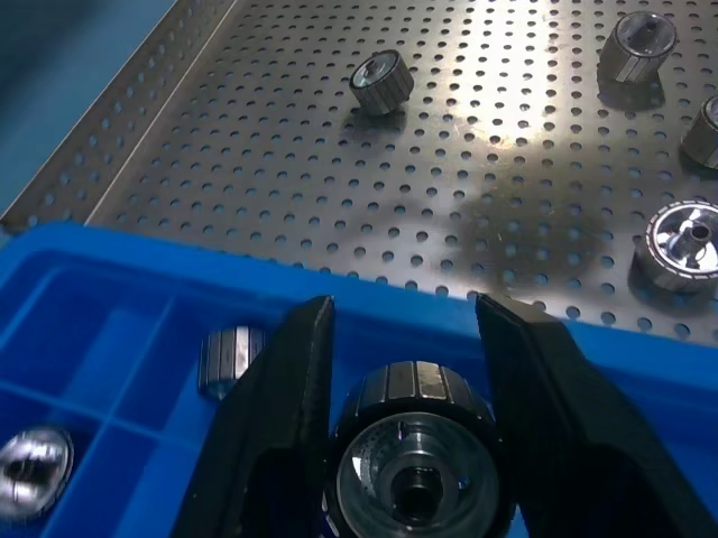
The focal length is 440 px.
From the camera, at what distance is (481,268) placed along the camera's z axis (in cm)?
21.9

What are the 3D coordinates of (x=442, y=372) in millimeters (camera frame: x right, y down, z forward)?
(18, 20, 90)

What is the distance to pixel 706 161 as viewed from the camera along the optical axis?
0.23 meters

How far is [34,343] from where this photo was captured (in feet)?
0.60

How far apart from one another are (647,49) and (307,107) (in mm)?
213

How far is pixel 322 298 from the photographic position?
9.6cm

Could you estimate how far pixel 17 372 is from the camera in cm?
17.7

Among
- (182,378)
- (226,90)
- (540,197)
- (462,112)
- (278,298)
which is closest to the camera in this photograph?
(278,298)

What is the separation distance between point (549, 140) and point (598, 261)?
85mm

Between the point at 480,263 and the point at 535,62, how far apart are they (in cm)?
16.6

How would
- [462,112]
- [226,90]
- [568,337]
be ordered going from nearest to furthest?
[568,337], [462,112], [226,90]

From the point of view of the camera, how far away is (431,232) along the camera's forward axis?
23.2cm

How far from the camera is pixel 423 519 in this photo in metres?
0.07

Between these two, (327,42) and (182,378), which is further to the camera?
(327,42)

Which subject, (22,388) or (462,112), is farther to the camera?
(462,112)

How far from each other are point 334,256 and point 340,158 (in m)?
0.07

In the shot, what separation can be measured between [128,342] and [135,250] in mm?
52

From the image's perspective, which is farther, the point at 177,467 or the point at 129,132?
the point at 129,132

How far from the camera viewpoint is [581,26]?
305 millimetres

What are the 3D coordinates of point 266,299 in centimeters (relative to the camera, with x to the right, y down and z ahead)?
(-3.2, 1.0, 15.6)

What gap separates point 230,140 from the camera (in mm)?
291

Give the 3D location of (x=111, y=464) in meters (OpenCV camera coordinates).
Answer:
(-0.089, 0.070, 0.160)
